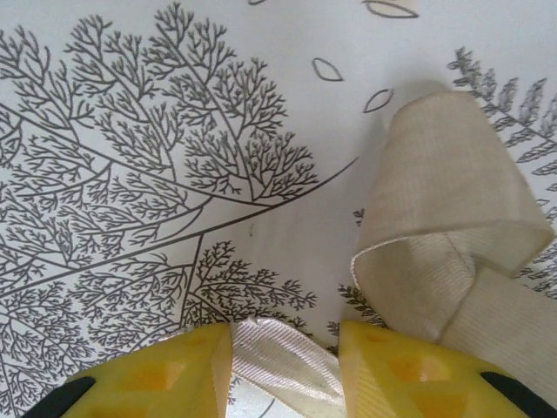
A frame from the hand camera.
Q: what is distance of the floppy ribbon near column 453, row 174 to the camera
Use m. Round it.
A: 0.06m.
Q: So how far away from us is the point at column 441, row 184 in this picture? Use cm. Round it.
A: 6cm.
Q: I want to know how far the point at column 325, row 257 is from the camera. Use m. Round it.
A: 0.08m.
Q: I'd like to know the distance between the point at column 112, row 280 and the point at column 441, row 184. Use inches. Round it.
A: 3in.
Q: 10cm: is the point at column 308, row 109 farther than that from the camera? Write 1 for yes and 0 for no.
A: 0
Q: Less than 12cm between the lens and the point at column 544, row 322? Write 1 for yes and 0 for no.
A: 1
